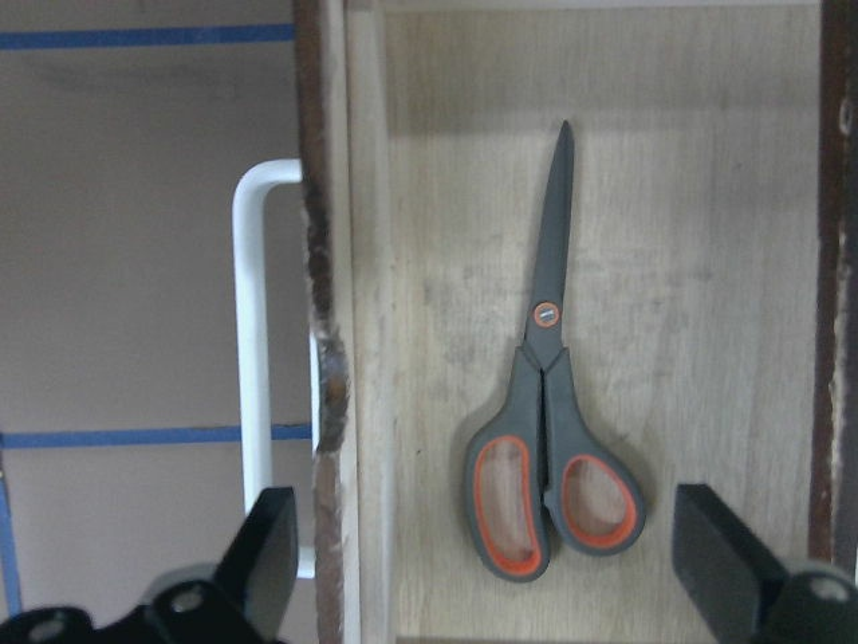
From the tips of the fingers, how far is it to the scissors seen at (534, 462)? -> 10.7 cm
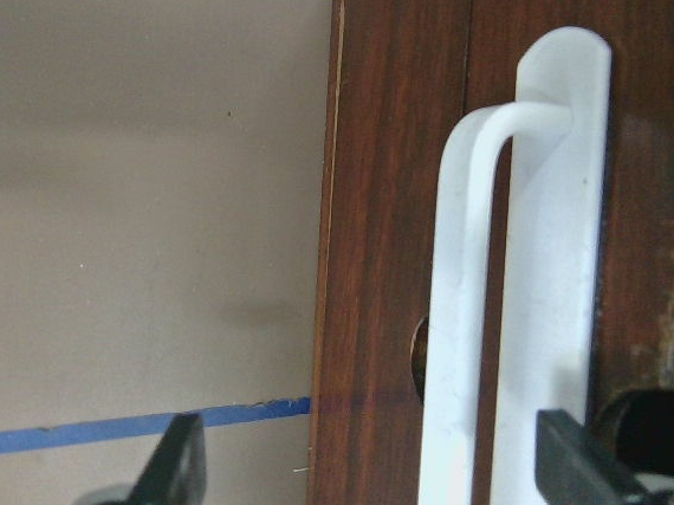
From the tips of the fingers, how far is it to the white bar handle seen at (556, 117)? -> 9.9 cm
